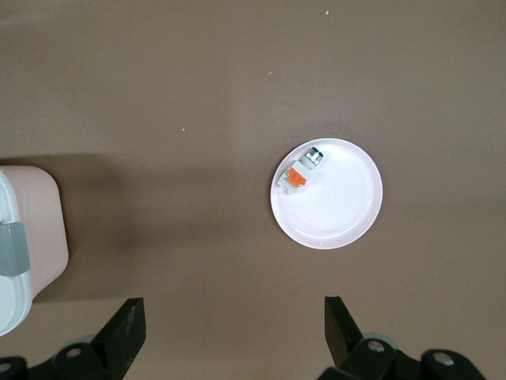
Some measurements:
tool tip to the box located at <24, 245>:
351 millimetres
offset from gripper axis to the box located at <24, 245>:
275 millimetres to the left, 33 millimetres down
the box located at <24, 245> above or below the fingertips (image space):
above
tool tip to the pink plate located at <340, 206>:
391 millimetres
